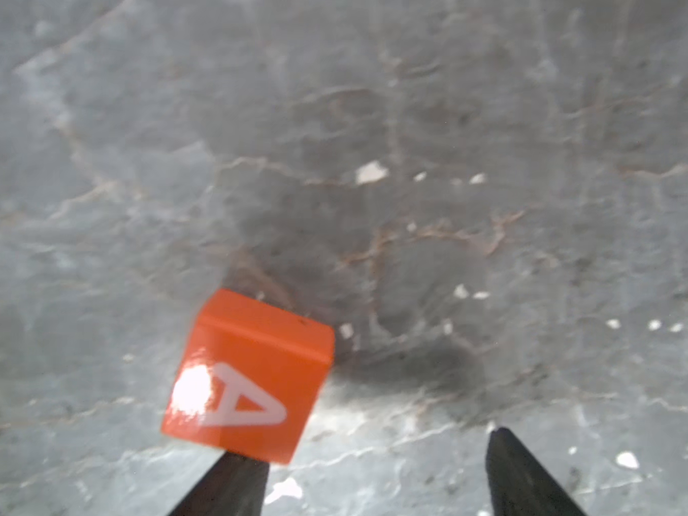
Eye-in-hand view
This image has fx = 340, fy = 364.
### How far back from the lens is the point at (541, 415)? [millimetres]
Depth: 99 mm.

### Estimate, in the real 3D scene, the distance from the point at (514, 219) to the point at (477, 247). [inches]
They're about 0.4 in apart.

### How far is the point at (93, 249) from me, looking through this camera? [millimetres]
Roughly 84 mm.

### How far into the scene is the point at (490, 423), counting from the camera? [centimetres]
I'd say 9.9 cm.

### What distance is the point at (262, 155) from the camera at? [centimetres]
Depth: 7.8 cm.

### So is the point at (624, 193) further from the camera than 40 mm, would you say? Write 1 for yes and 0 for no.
1

